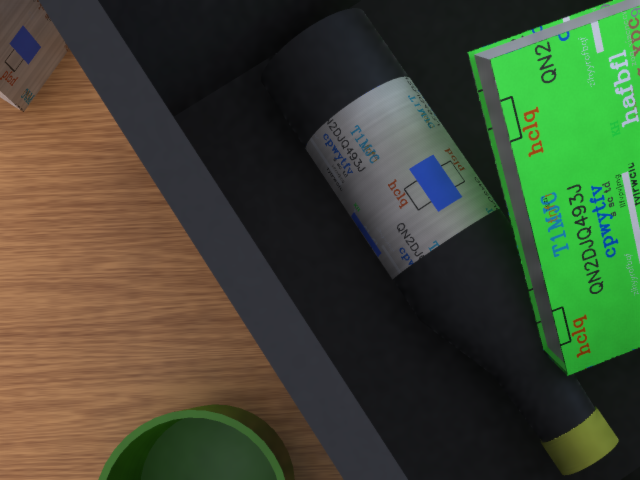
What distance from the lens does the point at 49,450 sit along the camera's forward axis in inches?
17.67

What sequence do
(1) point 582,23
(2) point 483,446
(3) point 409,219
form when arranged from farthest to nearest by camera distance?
(2) point 483,446 → (3) point 409,219 → (1) point 582,23

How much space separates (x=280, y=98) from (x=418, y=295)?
11.3 centimetres

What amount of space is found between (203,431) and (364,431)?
0.747 feet

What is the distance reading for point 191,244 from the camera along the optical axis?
1.524 ft

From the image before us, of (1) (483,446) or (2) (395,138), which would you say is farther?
(1) (483,446)

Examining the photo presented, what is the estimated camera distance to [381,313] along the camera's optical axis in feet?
1.49

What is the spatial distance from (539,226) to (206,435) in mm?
194

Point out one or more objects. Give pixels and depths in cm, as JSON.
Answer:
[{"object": "bottle", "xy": [428, 220], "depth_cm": 40.2}]

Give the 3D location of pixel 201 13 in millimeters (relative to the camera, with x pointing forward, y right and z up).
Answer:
(380, -49, 94)

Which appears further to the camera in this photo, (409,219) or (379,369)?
(379,369)

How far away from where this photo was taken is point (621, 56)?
0.35 m

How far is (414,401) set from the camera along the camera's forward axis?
1.472 feet

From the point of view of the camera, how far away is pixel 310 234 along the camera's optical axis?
1.513 ft

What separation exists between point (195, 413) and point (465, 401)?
0.482 ft

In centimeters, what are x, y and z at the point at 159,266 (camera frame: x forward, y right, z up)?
(46.3, -8.1, -1.3)

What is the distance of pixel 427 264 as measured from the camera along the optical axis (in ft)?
1.32

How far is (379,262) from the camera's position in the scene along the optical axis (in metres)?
0.46
